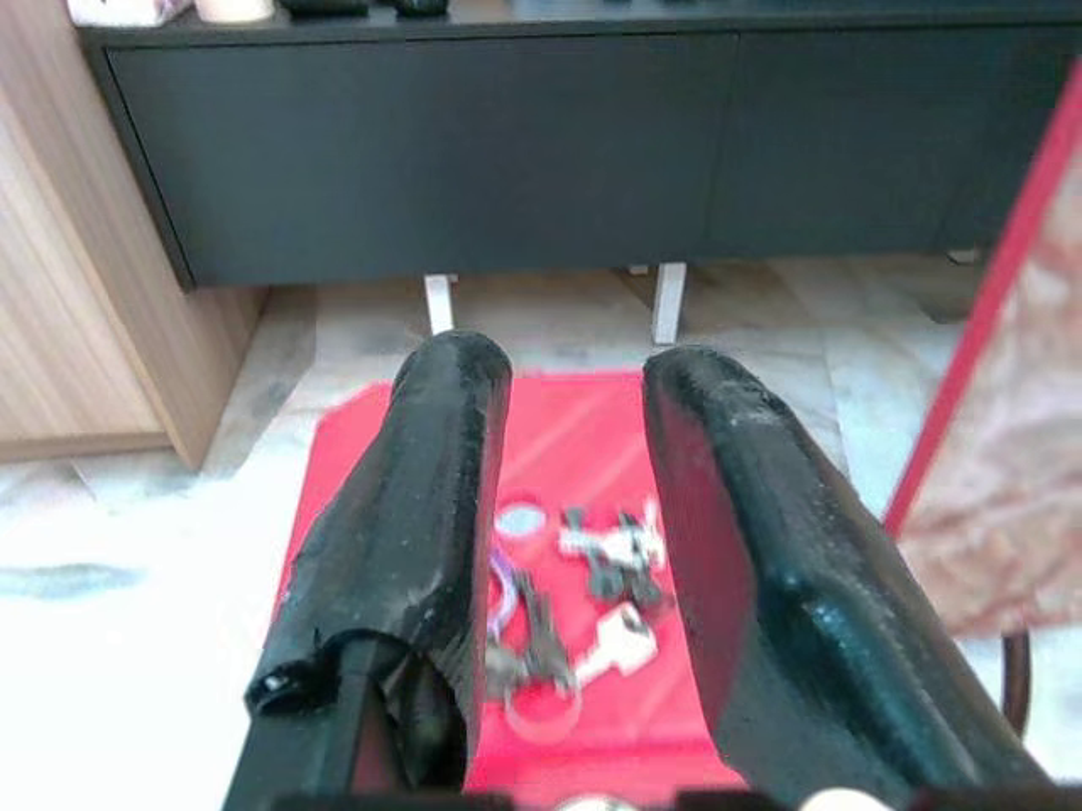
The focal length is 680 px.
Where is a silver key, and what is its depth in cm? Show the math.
Pixel: (626, 646)
Endpoints: (575, 673), (647, 625)
Size in the image = √((647 - 575)² + (673 - 625)²) = 87 px
Physical size ≈ 4.1 cm
Distance = focal length · physical size / size in the image = 680 · 4.1 / 87 = 32.0 cm
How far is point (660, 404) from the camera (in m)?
0.091
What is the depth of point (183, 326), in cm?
97.8
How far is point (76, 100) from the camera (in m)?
0.774
